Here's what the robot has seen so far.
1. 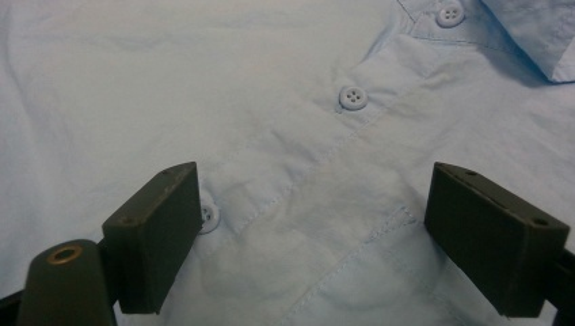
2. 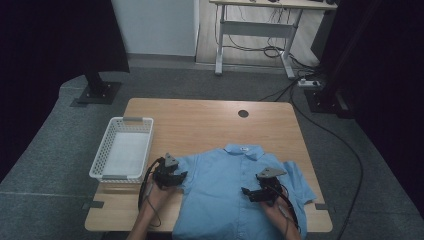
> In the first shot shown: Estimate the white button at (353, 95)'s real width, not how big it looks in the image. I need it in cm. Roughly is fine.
About 1 cm
